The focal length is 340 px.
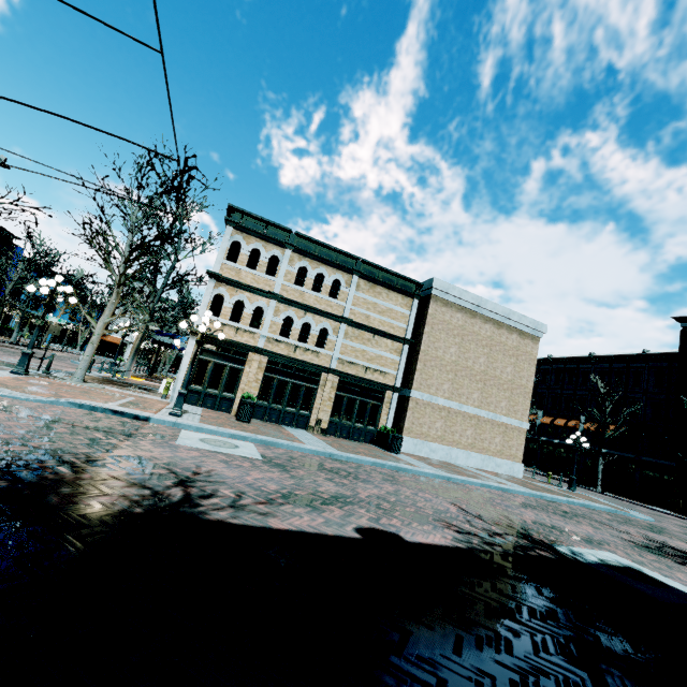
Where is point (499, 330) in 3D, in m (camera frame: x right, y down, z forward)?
(10.31, -0.89, 22.67)

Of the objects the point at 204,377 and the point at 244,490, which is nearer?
the point at 244,490

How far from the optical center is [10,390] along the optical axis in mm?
9250

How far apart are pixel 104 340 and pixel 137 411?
56031mm

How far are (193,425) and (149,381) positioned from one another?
17.6 meters

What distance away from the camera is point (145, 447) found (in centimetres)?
706

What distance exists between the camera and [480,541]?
6.34 metres

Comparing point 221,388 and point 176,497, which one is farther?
point 221,388

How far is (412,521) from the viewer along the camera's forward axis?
6.55 m

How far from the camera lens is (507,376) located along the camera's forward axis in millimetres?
22594

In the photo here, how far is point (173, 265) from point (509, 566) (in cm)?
2494

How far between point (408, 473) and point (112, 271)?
1430 centimetres

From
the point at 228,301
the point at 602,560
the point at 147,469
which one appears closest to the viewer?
the point at 147,469

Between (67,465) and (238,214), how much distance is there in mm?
14729

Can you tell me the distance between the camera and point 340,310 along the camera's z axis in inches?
736

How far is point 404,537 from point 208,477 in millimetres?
3502

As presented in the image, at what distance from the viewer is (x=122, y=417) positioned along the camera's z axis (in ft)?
31.7

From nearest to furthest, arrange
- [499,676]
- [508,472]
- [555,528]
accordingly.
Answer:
[499,676]
[555,528]
[508,472]

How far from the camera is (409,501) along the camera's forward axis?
8.09m

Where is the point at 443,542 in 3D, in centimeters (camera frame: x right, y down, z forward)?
(168, 333, 575)

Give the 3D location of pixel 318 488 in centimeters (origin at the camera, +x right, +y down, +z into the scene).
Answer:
(-53, 304, 718)

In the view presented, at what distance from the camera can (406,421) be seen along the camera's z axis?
19.6 metres

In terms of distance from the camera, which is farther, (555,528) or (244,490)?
(555,528)
